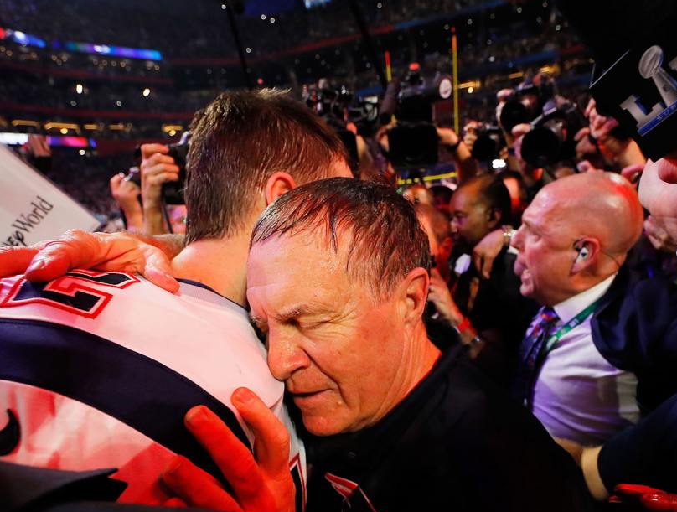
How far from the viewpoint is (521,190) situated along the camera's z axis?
544 cm

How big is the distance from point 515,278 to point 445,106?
968 inches

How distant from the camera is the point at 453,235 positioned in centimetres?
464

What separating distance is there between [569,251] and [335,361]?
6.69 feet

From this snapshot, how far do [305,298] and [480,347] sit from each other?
8.33 feet

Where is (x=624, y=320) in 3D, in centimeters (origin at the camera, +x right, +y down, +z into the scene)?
(148, 34, 240)

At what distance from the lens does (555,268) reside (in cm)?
268

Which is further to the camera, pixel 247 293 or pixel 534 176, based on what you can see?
pixel 534 176

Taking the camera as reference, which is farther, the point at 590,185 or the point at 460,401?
the point at 590,185

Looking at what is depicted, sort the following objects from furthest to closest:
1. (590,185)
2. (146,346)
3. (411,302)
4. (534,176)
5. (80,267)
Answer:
(534,176) > (590,185) > (411,302) > (80,267) > (146,346)

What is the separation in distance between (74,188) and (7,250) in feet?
98.1

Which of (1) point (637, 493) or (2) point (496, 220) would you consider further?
(2) point (496, 220)

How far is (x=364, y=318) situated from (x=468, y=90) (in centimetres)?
2926

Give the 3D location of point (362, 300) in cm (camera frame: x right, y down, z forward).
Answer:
(6, 11, 112)

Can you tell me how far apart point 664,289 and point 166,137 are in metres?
32.5

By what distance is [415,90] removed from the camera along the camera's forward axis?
4.00m

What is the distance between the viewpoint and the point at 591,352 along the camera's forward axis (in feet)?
8.31

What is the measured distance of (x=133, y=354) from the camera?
2.57 feet

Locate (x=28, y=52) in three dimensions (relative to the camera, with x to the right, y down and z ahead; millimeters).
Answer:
(-19115, -12569, 26313)

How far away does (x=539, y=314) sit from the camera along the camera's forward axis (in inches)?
124

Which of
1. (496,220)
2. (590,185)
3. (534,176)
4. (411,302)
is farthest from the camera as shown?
(534,176)

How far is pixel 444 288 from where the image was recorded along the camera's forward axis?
316 centimetres

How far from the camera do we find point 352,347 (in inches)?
43.4
